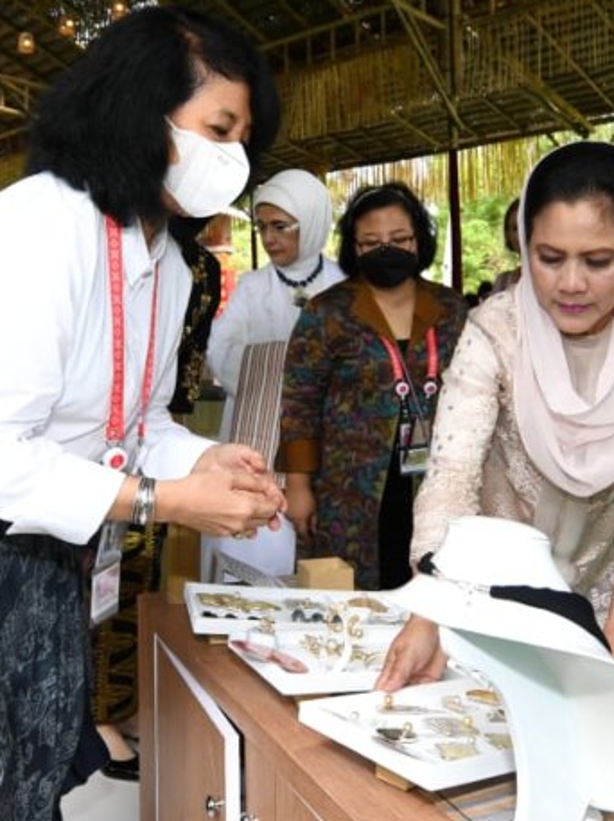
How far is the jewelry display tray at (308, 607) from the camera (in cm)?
161.0
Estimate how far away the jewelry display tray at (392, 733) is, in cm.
105.2
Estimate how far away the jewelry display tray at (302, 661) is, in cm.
135.4
